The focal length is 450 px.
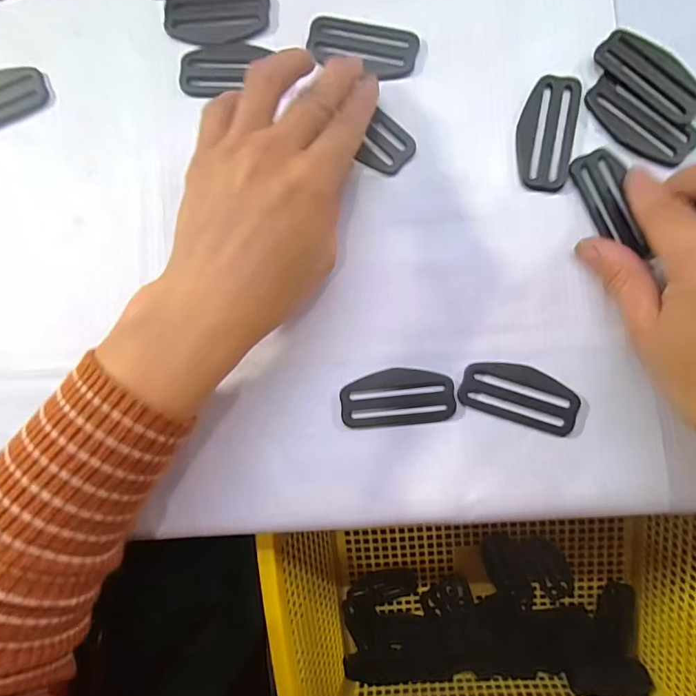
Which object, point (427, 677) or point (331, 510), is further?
point (427, 677)

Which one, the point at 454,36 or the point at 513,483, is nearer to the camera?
the point at 513,483

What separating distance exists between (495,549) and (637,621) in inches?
5.18

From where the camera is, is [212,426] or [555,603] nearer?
[212,426]

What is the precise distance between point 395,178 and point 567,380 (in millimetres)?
138

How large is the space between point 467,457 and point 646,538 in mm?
224

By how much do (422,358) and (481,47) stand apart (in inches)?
6.64

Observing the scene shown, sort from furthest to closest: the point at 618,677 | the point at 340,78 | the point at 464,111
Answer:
1. the point at 618,677
2. the point at 464,111
3. the point at 340,78

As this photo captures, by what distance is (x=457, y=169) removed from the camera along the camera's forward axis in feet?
0.790

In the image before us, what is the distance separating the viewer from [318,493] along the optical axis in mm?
231

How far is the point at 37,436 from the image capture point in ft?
0.588

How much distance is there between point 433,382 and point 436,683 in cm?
30.1

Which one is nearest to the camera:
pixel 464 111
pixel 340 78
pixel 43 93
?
pixel 340 78

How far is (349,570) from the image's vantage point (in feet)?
1.231

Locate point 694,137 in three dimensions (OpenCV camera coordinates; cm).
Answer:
(17.4, -10.5, 22.5)

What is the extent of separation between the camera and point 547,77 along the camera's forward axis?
237 millimetres

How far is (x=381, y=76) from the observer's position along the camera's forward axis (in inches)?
9.74

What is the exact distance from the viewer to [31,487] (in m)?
0.173

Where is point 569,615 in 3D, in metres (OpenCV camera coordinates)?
(0.189, 0.228, 0.361)

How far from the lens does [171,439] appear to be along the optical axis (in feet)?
0.620

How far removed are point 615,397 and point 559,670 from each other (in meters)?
0.286

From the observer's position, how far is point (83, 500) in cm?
17.6

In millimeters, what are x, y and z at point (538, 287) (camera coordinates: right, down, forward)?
(98, -31, 229)
